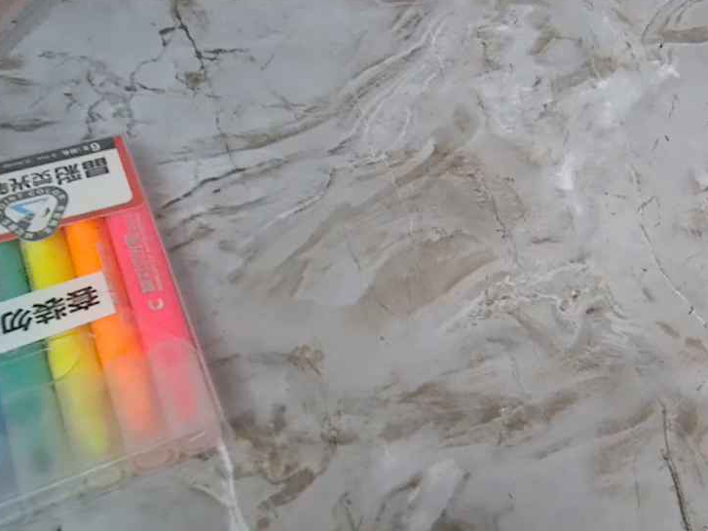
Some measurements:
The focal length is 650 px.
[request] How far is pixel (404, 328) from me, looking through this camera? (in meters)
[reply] about 0.258 meters
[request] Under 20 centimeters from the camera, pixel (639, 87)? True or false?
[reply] false
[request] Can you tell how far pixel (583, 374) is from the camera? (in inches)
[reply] about 9.4 inches
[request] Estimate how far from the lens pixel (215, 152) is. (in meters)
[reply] about 0.319 meters
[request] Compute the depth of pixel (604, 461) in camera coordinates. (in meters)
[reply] about 0.217 meters
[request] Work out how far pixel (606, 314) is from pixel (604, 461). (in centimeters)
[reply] about 6.2 centimeters
